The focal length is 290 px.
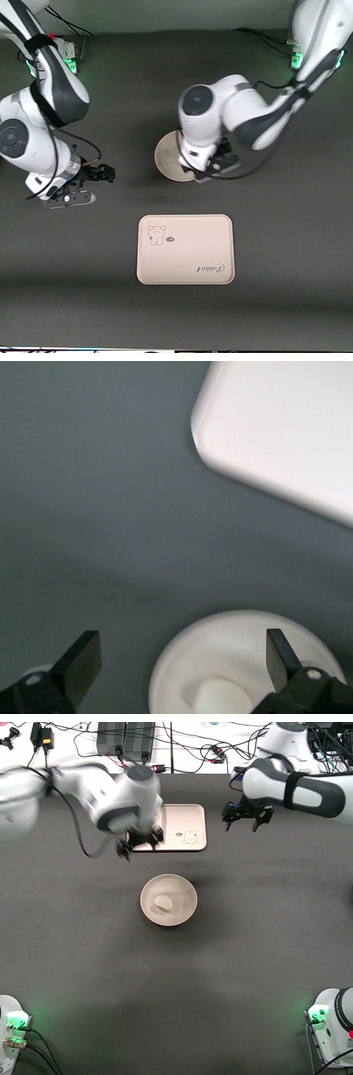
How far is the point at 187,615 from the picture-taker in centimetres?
30.9

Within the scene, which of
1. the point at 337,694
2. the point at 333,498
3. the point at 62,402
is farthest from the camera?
the point at 62,402

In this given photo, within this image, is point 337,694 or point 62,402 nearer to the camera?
point 337,694

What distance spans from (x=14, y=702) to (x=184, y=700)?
239 mm

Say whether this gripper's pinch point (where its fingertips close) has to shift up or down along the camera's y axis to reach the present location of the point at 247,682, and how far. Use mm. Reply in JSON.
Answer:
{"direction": "down", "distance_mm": 91}

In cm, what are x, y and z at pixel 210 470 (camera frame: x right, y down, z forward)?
(3.5, -6.8, 29.1)

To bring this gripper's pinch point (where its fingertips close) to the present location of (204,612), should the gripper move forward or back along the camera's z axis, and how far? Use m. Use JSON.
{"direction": "forward", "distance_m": 0.142}

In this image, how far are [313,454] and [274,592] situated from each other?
0.14m

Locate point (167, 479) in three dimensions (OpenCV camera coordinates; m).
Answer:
(-0.009, -0.060, 0.299)

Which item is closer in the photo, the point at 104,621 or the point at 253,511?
the point at 253,511

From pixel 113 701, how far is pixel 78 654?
0.25 meters

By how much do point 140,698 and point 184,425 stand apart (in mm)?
306

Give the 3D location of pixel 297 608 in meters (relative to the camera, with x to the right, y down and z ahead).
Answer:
(0.127, 0.075, 0.288)

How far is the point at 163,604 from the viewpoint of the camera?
0.31m

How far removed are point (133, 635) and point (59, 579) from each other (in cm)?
10.4

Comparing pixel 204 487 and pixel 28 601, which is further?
pixel 28 601

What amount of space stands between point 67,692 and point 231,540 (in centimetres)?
21.0

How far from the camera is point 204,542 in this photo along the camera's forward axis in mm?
298

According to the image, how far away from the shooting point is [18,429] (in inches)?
12.66

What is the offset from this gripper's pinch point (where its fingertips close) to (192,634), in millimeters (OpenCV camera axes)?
(12, 34, 124)

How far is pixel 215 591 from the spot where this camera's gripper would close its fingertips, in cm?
14.3

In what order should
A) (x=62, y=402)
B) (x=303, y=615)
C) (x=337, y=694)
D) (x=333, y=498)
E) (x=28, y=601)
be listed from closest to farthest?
(x=337, y=694) < (x=333, y=498) < (x=303, y=615) < (x=62, y=402) < (x=28, y=601)

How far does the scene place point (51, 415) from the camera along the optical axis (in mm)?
314

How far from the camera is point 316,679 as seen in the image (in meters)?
0.10

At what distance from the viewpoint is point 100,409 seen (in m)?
0.30

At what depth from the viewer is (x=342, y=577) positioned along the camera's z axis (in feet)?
0.91

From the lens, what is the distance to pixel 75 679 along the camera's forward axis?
0.13m
